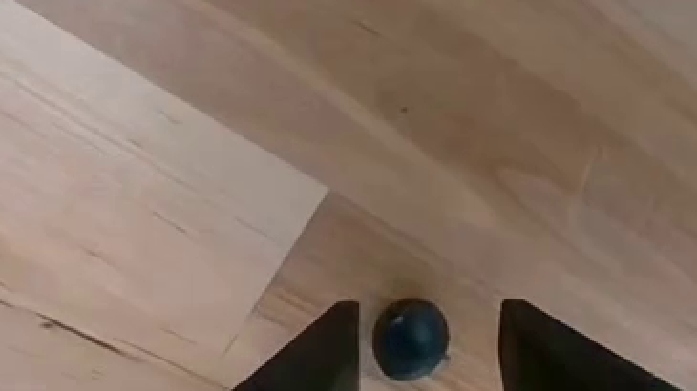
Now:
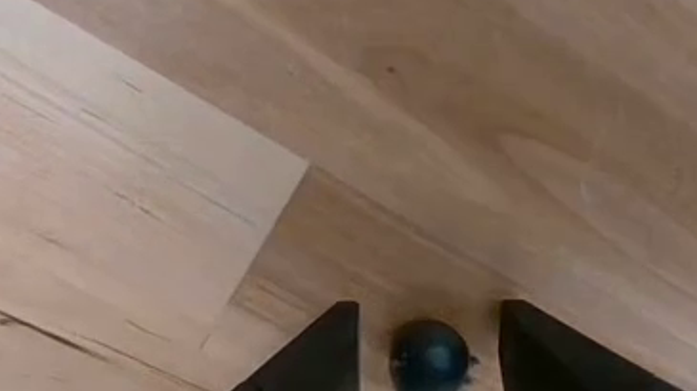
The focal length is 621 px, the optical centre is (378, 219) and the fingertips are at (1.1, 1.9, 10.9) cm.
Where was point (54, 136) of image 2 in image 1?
[99, 162]
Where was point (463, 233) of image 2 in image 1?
[462, 251]
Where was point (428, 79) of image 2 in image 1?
[437, 119]
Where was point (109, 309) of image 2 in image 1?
[143, 316]
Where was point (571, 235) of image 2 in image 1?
[558, 255]
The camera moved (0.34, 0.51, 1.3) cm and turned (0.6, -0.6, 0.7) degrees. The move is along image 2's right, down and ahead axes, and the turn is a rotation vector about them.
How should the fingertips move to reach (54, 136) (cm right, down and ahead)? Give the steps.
Same point in image 1: (99, 162)
Lens distortion: small
With the camera's turn undone = (99, 162) rotated by (-0.6, 0.6, -0.7) degrees = (106, 172)
Disparity in x = 106 - 54 = 52 px
Pixels from centre = 106 - 378 = -272 px
Depth = (focal length · move right - pixels from centre · move ahead) / disparity = (621 · 0.34 - (-272) · 1.3) / 52 = (211.14 - (-353.6)) / 52 = 564.74 / 52 = 10.9 cm
Right of the camera = (x - centre x) · depth / focal length = (54 - 378) · 10.9 / 621 = -5.7 cm
Down from the camera = (y - centre y) · depth / focal length = (136 - 219) · 10.9 / 621 = -1.5 cm
From the fingertips = (right, down, depth) - fingertips = (-5.7, -1.5, 10.9) - (1.1, 1.9, 10.9) = (-6.8, -3.4, 0.0) cm
Would the fingertips close on that exact spot? no
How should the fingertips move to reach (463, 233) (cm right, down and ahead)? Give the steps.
Same point in image 1: (462, 251)
Lens distortion: small
With the camera's turn undone = (462, 251) rotated by (-0.6, 0.6, -0.7) degrees = (469, 257)
Disparity in y = 257 - 233 = 24 px
Pixels from centre = 257 - 219 = 38 px
Depth = (focal length · move down - pixels from centre · move ahead) / disparity = (621 · 0.51 - 38 · 1.3) / 24 = (316.71 - 49.4) / 24 = 267.31 / 24 = 11.1 cm
Right of the camera = (x - centre x) · depth / focal length = (463 - 378) · 11.1 / 621 = 1.5 cm
Down from the camera = (y - centre y) · depth / focal length = (233 - 219) · 11.1 / 621 = 0.3 cm
From the fingertips = (right, down, depth) - fingertips = (1.5, 0.3, 11.1) - (1.1, 1.9, 10.9) = (0.4, -1.6, 0.2) cm
Would the fingertips close on that exact spot? maybe
